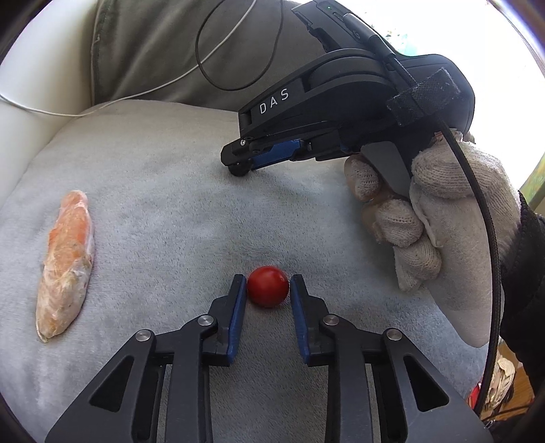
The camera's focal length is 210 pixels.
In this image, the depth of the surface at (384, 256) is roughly 17.7 centimetres.
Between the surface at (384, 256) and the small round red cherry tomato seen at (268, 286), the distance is 12.7 centimetres.
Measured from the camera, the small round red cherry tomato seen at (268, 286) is 11.3 centimetres away.
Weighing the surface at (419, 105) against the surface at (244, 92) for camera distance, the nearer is the surface at (419, 105).
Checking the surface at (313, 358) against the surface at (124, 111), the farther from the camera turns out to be the surface at (124, 111).
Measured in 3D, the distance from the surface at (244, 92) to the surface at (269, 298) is 27.6 centimetres.
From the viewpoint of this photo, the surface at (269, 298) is 11.3 centimetres away.
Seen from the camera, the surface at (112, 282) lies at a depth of 9.4 centimetres.
